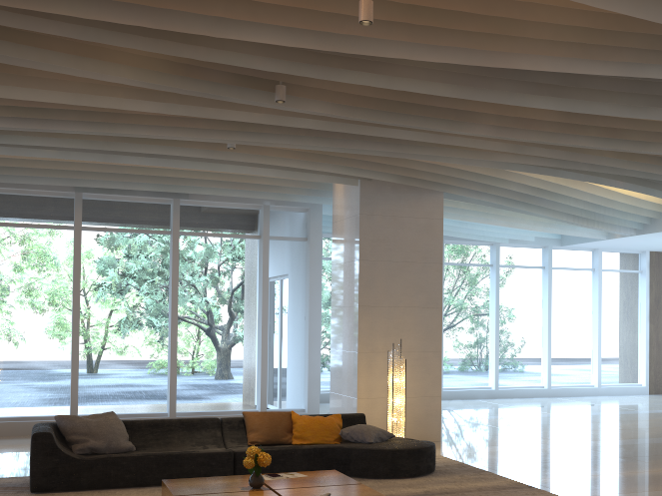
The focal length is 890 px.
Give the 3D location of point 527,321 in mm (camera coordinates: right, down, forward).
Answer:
(4531, 1698, 20049)

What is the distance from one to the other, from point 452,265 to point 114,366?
854 cm

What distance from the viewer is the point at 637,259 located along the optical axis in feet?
69.2

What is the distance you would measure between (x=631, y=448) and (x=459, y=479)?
3.55 m

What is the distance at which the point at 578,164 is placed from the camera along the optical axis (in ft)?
34.0

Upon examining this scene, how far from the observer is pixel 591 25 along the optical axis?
6.22 m

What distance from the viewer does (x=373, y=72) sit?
7.01 metres

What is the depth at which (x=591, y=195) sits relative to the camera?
1475 centimetres

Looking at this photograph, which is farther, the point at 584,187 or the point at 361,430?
the point at 584,187

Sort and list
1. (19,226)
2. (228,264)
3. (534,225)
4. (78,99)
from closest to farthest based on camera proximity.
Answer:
1. (78,99)
2. (19,226)
3. (228,264)
4. (534,225)

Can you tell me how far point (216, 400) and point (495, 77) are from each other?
8287mm

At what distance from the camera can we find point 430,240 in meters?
12.4

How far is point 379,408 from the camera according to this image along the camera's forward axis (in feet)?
39.3

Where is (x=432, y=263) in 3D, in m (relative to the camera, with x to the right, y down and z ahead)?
(1.43, 0.22, 12.36)

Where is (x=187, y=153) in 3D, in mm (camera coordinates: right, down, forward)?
(-1601, -1059, 10323)

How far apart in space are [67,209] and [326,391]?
7059 millimetres

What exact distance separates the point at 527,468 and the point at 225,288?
242 inches

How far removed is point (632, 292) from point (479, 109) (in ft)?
46.1

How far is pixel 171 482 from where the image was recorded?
7813mm

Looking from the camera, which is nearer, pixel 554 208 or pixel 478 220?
pixel 554 208

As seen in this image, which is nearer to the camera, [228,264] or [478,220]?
[228,264]

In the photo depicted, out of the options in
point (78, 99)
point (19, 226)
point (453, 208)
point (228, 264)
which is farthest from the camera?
point (453, 208)

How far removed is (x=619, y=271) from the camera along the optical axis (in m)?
20.8
